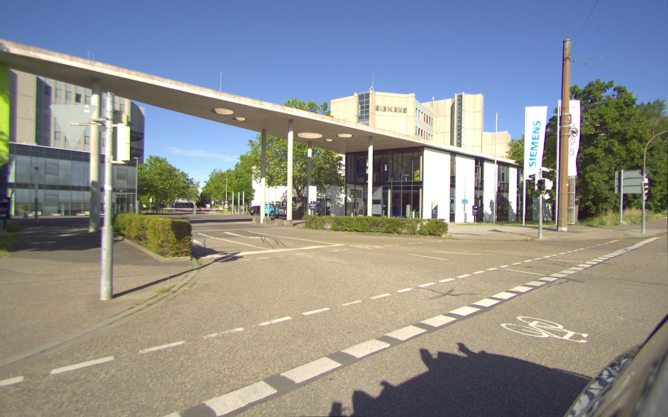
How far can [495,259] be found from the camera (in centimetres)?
972

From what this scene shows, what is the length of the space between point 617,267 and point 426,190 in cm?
2707

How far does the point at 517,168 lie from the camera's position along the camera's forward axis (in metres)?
48.6

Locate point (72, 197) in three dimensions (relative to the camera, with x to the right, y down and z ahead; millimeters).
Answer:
(-31846, -888, 42823)

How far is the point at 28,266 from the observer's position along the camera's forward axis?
7.99 metres

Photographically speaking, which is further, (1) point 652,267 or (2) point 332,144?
(2) point 332,144

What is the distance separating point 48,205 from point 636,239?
175ft

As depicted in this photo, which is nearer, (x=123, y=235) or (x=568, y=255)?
(x=568, y=255)

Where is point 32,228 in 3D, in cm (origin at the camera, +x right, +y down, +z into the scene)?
(-1670, 131, 1943)

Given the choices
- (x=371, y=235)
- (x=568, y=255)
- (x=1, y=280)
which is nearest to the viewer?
(x=1, y=280)

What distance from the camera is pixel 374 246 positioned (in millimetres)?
13213

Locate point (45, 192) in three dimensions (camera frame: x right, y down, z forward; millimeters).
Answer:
(-33449, -1394, 40678)

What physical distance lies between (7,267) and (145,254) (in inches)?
124

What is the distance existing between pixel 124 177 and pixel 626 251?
174 feet

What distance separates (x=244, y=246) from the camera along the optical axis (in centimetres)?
1316

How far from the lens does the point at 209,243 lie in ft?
46.0

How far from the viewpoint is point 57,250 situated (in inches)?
424

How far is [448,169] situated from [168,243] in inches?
1324

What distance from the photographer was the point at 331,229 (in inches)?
848

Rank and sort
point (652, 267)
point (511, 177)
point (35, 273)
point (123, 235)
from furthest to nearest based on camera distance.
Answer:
point (511, 177)
point (123, 235)
point (652, 267)
point (35, 273)

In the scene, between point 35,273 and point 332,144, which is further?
point 332,144

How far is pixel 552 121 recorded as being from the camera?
31544 mm

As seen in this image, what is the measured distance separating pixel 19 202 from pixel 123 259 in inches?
1624
